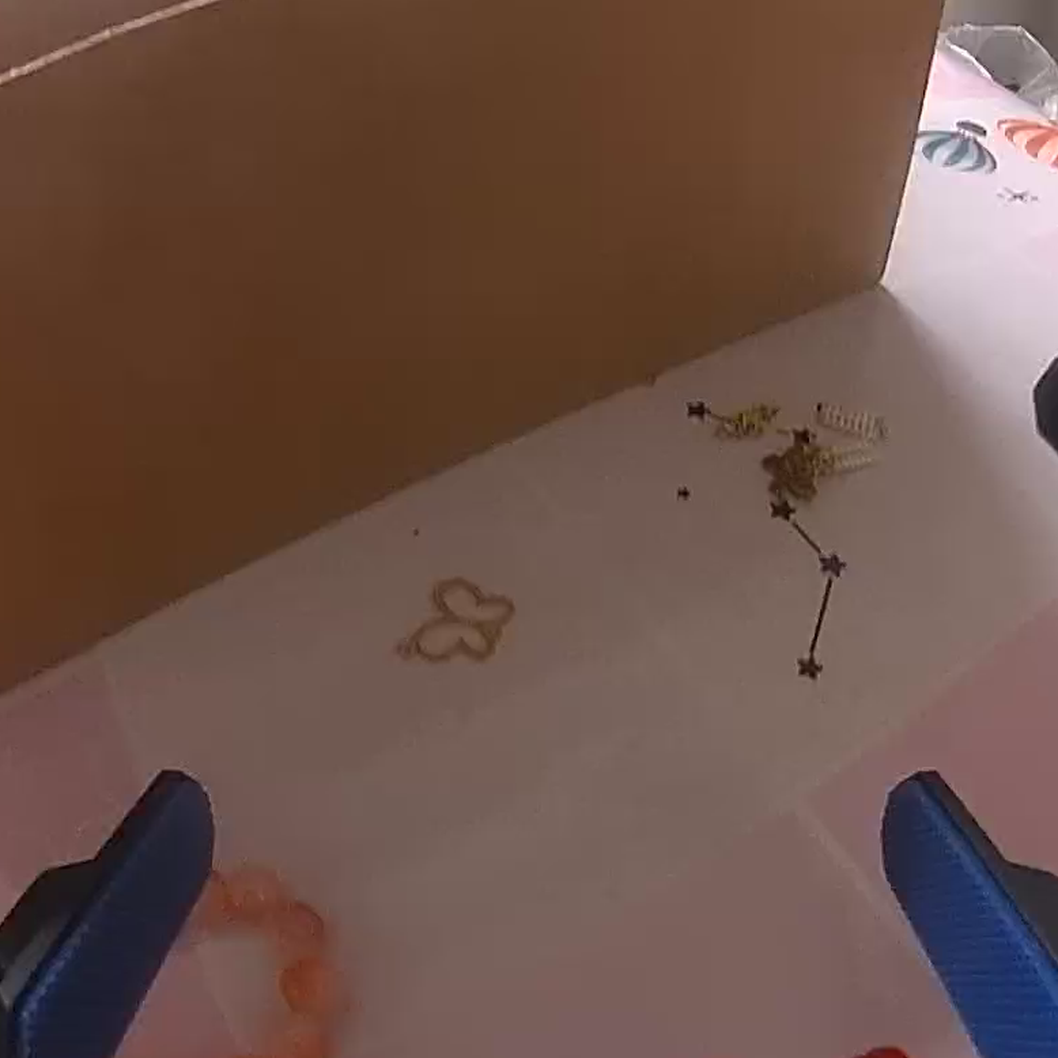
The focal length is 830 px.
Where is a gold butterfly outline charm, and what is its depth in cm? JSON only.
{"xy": [465, 626], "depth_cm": 15.5}
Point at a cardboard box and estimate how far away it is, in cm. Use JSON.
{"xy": [238, 220], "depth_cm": 11.0}
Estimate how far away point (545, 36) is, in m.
0.113
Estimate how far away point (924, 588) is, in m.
0.155
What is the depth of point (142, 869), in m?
0.088
